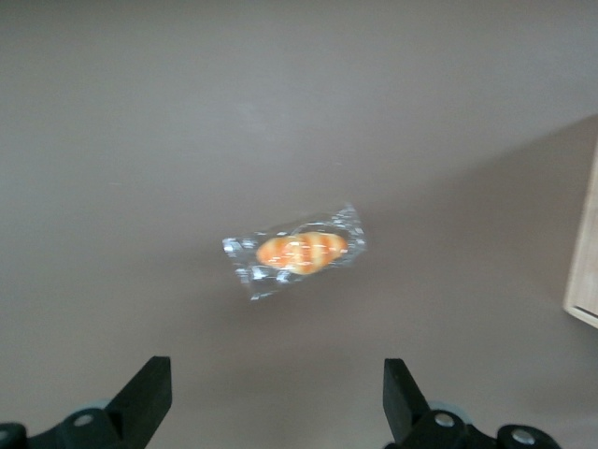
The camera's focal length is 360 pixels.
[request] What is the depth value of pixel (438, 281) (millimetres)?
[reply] 608 mm.
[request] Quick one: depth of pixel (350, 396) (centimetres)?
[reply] Estimated at 62.9 cm.
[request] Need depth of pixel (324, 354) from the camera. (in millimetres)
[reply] Looks like 612 mm.
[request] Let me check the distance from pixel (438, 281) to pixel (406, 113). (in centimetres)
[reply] It's about 27.8 cm.
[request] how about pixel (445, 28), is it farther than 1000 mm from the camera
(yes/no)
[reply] No
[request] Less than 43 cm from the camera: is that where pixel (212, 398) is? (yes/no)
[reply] No
